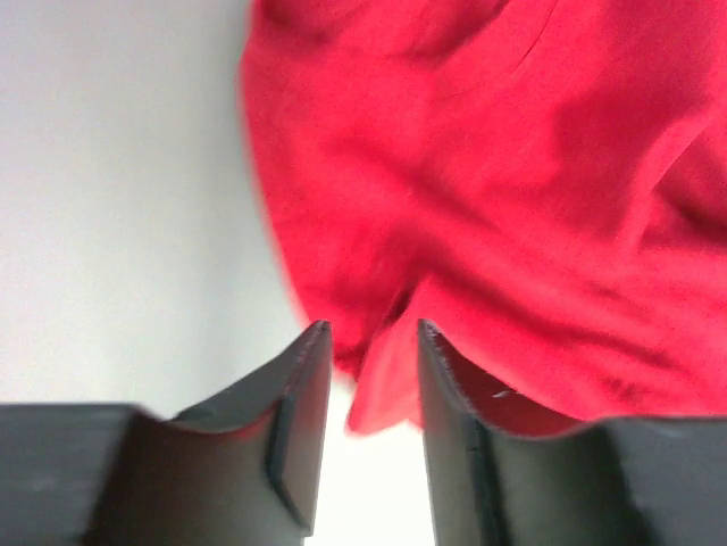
| the red cloth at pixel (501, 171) along-axis offset from the fingertips (centimeters) | 6.9 |
| side shift to align with the red cloth (centimeters; positive means right) | 5.3 |
